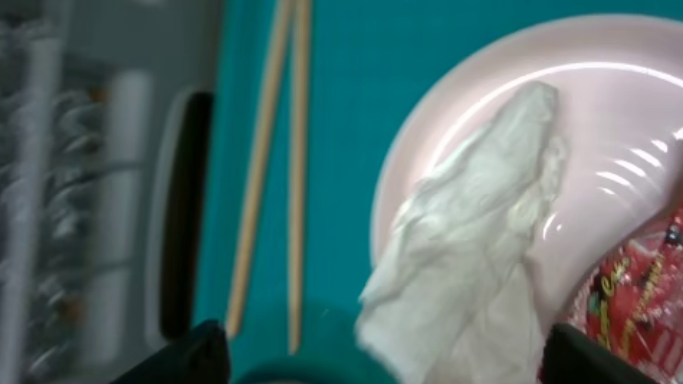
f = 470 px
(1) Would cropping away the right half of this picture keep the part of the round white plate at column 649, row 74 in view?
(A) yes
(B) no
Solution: (B) no
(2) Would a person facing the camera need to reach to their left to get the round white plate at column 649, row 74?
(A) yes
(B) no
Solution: (A) yes
